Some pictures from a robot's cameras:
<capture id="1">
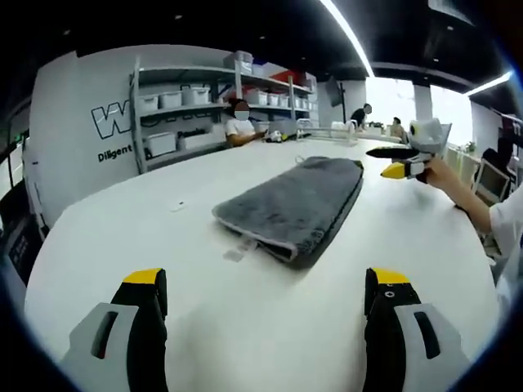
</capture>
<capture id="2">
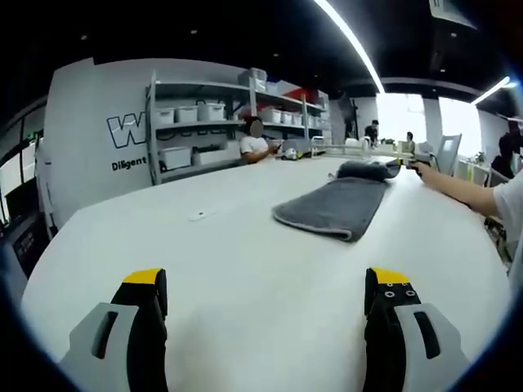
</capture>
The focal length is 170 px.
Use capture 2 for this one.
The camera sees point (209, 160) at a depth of 2.29 m.
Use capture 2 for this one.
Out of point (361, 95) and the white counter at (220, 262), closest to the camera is the white counter at (220, 262).
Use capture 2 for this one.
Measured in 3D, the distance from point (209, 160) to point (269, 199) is 2.09 m.
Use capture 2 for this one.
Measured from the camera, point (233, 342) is 0.09 m away.
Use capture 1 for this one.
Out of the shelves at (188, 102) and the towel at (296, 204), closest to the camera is the towel.
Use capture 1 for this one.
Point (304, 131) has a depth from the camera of 1.34 m.
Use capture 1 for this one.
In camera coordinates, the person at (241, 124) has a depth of 2.05 m.
